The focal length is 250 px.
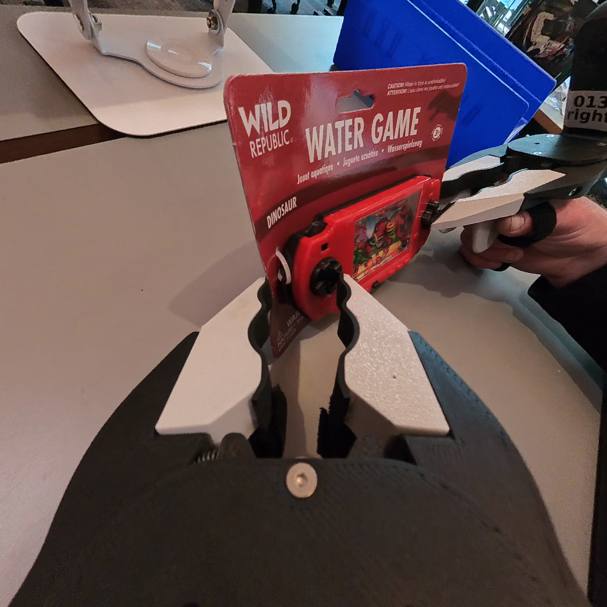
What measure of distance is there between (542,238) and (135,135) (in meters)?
0.362

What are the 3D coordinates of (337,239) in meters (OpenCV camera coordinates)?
(0.018, -0.035, 0.138)

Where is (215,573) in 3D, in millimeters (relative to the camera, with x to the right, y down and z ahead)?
(-13, 41, 39)

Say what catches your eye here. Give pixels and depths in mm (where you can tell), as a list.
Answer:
- grey table (98,262): 168 mm
- white mat (126,95): 231 mm
- red handheld water game (368,243)
- red carded toy (345,157): 133 mm

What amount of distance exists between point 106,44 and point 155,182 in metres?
0.169

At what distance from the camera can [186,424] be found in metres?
0.063

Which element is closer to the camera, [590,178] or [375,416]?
[375,416]

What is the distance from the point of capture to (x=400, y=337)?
89 millimetres

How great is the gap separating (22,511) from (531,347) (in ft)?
1.352

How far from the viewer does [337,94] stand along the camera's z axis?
0.114 meters

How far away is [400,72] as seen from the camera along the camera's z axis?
0.132 m

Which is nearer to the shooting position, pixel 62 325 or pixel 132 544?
pixel 132 544

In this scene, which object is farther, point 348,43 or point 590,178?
point 348,43

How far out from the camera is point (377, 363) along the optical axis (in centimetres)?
7.9

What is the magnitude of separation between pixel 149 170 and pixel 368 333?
226 millimetres

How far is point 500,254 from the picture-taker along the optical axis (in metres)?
0.257

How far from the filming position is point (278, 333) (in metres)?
0.157

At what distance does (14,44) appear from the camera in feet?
0.713
